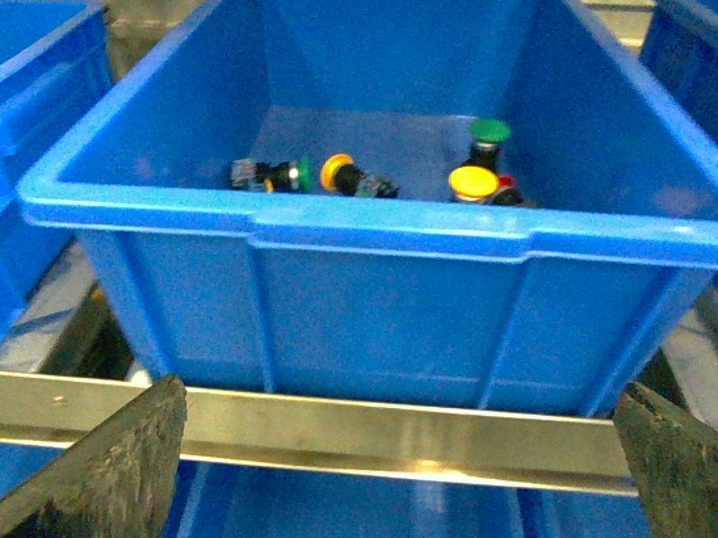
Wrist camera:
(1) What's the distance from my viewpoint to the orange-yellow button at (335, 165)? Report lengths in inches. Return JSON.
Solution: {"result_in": 21}
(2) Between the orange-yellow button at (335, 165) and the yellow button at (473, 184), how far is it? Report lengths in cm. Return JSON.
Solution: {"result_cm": 14}
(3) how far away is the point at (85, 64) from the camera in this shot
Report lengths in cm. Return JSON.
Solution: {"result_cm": 47}
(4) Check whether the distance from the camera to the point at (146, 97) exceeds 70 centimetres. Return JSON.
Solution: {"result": false}
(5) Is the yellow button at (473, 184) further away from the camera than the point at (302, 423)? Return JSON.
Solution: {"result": true}
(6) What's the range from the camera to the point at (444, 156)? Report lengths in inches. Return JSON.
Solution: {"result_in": 24}
